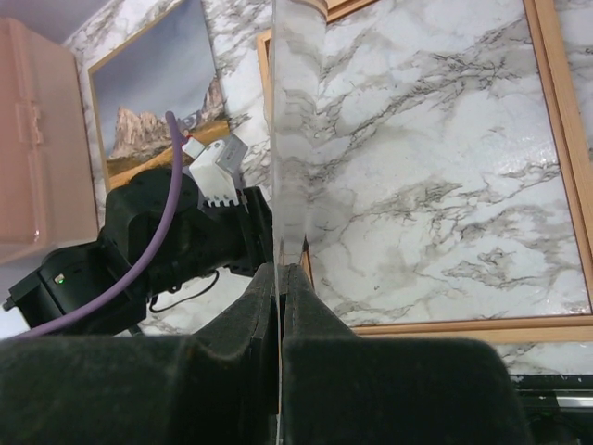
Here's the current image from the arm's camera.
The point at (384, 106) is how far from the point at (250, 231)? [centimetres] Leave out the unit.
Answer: 22.3
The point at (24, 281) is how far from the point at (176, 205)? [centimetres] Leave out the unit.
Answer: 14.1
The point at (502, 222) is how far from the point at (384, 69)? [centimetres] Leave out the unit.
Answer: 22.5
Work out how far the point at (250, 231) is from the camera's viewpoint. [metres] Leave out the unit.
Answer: 0.390
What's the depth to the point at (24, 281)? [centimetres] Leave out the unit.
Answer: 29.7
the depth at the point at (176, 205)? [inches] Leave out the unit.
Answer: 11.7
